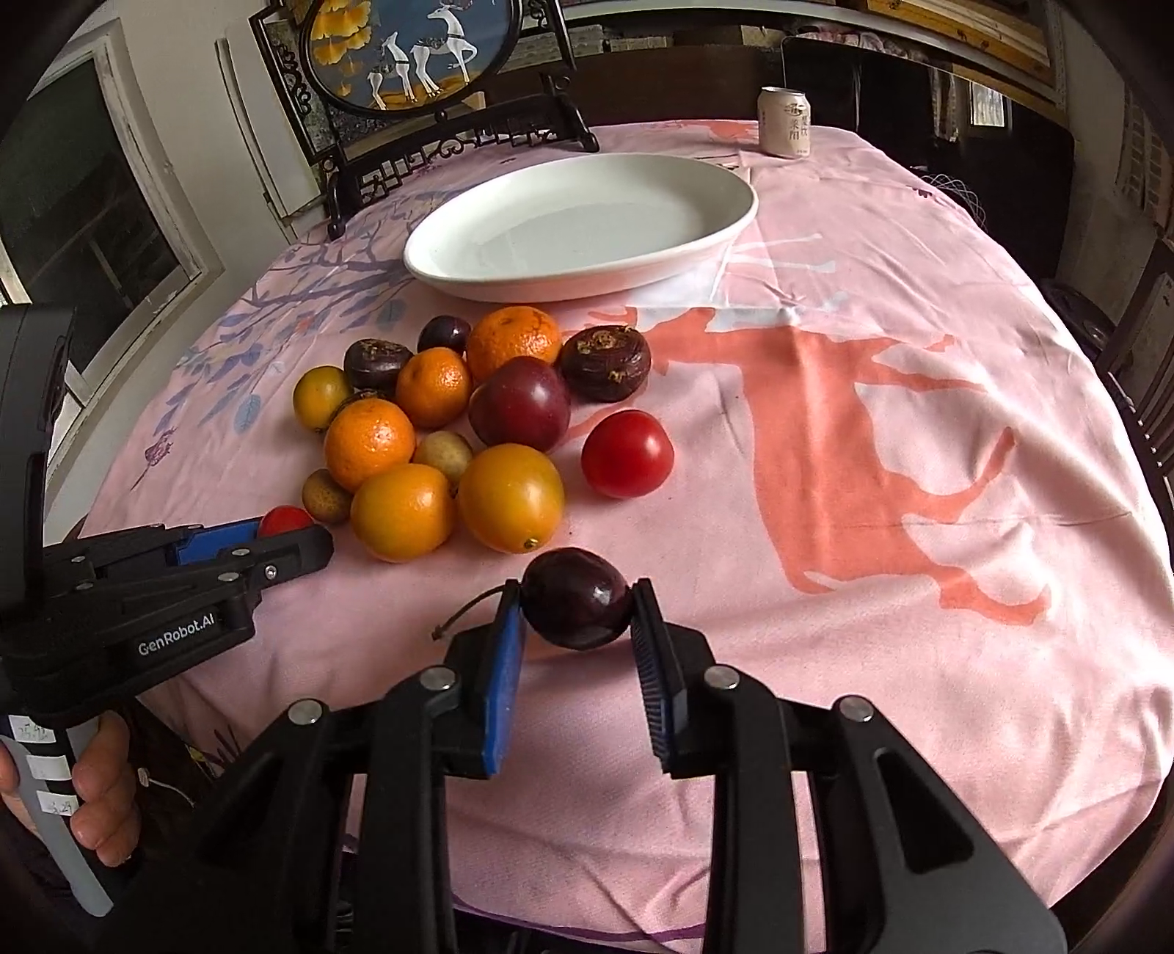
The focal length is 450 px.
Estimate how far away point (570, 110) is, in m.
0.464
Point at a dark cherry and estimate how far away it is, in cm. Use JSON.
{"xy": [577, 599], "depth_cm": 10.3}
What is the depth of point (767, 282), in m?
0.230
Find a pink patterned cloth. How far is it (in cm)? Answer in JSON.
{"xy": [880, 439], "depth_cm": 15.4}
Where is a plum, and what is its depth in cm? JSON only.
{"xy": [519, 402], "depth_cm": 16.3}
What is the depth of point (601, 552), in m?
0.154
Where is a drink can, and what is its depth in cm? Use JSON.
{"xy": [785, 122], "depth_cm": 35.1}
